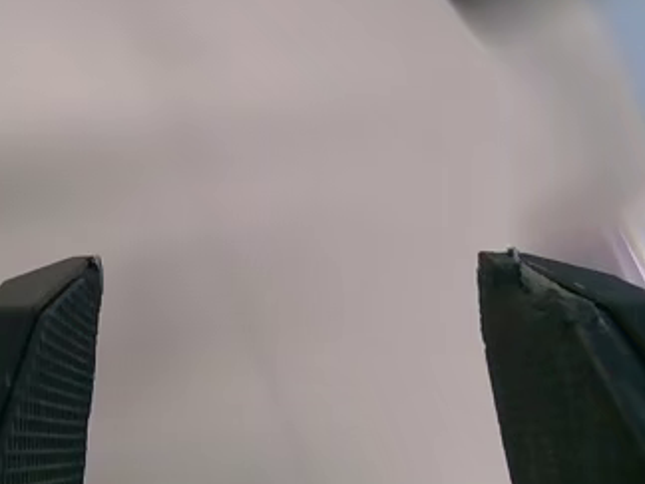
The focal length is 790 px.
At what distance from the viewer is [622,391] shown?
70mm

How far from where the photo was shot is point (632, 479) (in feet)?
0.222

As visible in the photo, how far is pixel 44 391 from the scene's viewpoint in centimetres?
7.3

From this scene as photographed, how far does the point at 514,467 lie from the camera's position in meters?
0.094

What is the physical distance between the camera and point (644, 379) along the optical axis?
71 millimetres

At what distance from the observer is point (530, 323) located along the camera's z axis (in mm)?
88

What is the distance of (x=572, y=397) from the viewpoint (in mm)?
77

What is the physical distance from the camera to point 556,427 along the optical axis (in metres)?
0.081
